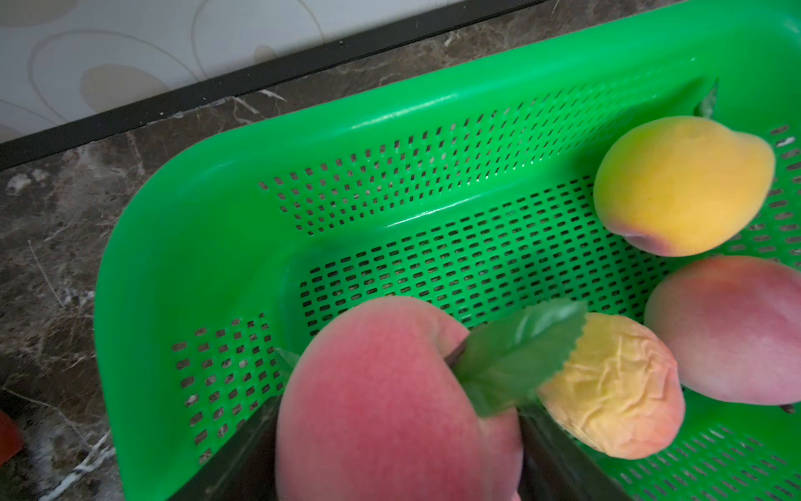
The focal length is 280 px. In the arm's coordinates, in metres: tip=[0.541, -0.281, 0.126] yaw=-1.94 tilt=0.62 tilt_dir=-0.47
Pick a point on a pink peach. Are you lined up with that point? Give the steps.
Pink peach: pixel (380, 399)
Spot straight below the gripper: (398, 408)
Error right in the image ≈ -0.006 m
Error up in the image ≈ 0.014 m
Image right, in the arm's axes = (cos(yaw), sin(yaw)) = (cos(-1.94), sin(-1.94)) = (-0.361, -0.933)
Image up, in the arm's axes = (-sin(yaw), cos(yaw)) = (0.933, -0.361)
Move = error right × image right + error up × image up = -0.006 × (-0.361, -0.933) + 0.014 × (0.933, -0.361) = (0.015, 0.001) m
Goal = tip + move = (0.541, -0.281) + (0.015, 0.001) = (0.556, -0.280) m
Distance to move = √(0.015² + 0.001²) = 0.015 m
Lined up (within 0.02 m)? 0.015 < 0.02, so yes
